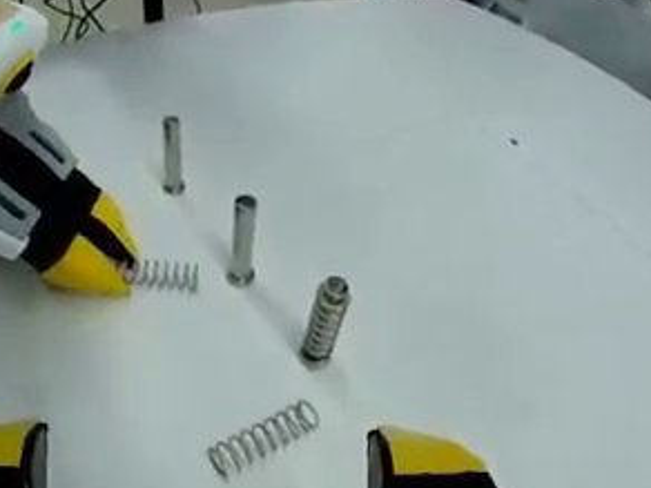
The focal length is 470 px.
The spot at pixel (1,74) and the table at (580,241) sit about 426 mm from each other.
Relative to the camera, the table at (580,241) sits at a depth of 373 mm.
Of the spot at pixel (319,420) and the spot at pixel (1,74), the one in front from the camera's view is the spot at pixel (1,74).
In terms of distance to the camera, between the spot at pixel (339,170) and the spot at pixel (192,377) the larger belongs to the spot at pixel (339,170).
